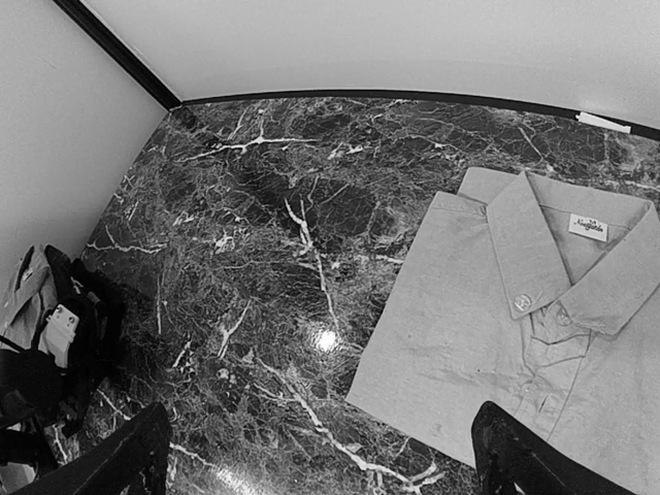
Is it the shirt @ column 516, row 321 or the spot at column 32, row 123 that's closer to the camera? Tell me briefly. Pretty sure it's the shirt @ column 516, row 321.
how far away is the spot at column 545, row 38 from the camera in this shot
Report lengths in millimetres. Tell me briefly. Maybe 256 millimetres.
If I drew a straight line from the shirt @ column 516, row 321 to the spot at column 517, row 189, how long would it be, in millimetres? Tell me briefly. Around 107 millimetres, point to point.
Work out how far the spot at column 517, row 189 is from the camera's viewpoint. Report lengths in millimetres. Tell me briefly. Around 255 millimetres.
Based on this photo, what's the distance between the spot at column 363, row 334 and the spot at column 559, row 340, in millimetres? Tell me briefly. About 161 millimetres.
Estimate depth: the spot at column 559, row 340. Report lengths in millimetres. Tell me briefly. Approximately 205 millimetres.
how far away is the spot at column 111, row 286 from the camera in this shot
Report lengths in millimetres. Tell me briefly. About 501 millimetres.
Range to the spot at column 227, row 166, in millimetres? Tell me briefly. Somewhere near 489 millimetres.
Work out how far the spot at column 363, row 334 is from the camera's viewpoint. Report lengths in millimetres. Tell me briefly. It's about 296 millimetres away.
